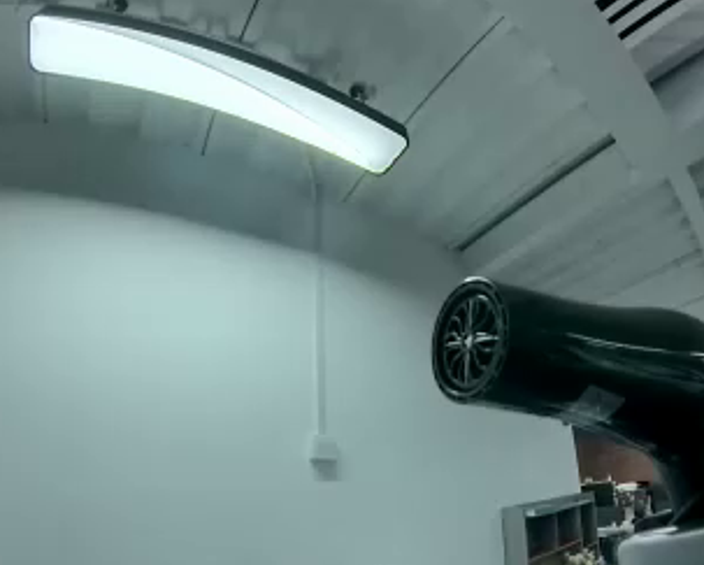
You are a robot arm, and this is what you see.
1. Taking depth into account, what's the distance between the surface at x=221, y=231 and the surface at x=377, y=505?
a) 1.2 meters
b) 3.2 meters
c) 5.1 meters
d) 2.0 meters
a
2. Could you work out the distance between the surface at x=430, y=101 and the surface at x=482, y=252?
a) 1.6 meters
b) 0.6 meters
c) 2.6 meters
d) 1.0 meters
d
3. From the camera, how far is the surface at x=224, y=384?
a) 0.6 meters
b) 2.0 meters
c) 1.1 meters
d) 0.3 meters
c
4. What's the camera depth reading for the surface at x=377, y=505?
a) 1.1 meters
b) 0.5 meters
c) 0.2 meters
a
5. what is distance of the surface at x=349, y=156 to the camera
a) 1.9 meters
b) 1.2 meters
b
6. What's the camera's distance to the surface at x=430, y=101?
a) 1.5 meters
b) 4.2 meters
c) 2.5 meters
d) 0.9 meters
a
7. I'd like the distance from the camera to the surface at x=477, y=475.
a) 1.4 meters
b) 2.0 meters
a
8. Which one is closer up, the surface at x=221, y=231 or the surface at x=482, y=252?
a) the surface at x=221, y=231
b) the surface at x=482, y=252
a
